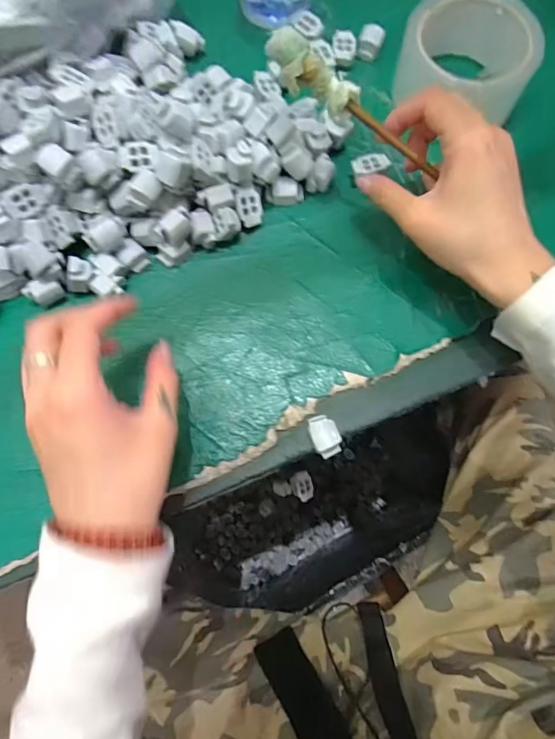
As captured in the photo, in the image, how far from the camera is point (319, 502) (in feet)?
3.415

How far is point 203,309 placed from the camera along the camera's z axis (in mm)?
326

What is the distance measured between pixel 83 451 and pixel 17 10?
27.3 centimetres

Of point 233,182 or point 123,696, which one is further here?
point 233,182

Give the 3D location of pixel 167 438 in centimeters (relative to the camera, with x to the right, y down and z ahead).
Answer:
(-5.8, 3.7, 24.1)

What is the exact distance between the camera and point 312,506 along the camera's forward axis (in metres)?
1.037

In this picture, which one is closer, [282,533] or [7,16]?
[7,16]

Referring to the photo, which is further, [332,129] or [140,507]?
[332,129]

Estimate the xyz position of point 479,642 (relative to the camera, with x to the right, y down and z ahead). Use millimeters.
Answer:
(190, 256, 428)

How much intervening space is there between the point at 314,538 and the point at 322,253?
827 millimetres

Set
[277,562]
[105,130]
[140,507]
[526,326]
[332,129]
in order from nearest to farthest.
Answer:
[140,507] → [526,326] → [105,130] → [332,129] → [277,562]

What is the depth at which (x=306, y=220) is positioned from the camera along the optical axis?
34.2 cm

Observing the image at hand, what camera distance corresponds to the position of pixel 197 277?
333 mm

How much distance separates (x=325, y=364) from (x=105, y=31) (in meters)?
0.306

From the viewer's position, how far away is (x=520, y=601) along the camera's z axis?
16.95 inches

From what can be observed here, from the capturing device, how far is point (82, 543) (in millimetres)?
214

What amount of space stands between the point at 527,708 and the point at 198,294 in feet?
1.413

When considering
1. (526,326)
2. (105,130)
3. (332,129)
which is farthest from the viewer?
(332,129)

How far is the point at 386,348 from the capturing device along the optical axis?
12.48 inches

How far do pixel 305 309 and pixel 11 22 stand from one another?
252 millimetres

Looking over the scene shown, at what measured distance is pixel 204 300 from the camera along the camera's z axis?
328 mm

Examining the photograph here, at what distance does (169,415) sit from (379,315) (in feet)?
0.541

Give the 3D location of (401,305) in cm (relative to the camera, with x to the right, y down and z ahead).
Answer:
(8.8, -4.6, 32.5)
